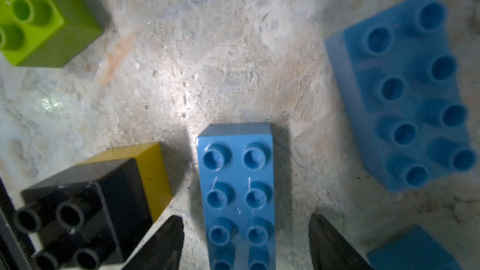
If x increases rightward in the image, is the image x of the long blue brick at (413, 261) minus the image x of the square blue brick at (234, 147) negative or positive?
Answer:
positive
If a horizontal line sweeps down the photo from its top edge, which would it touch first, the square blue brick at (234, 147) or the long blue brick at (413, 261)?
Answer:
the square blue brick
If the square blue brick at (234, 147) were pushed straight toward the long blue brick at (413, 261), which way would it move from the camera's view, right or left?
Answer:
right
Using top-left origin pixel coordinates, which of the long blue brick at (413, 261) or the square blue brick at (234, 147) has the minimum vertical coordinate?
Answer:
the square blue brick
